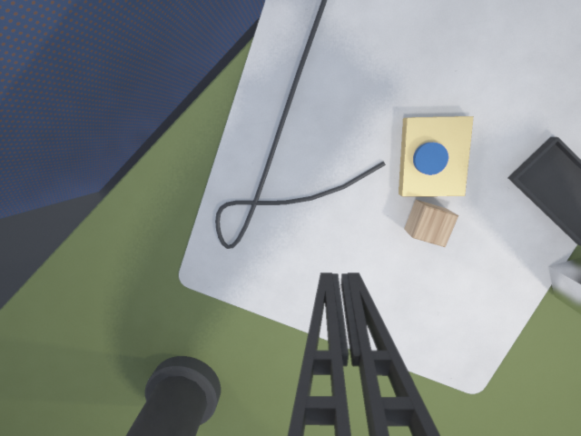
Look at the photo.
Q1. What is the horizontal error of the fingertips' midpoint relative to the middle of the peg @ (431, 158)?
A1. 11 centimetres

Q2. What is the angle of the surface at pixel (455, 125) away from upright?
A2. 90°

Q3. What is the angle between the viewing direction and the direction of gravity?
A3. 15°

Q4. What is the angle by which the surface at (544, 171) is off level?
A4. 0°

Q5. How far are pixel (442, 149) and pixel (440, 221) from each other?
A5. 7 centimetres

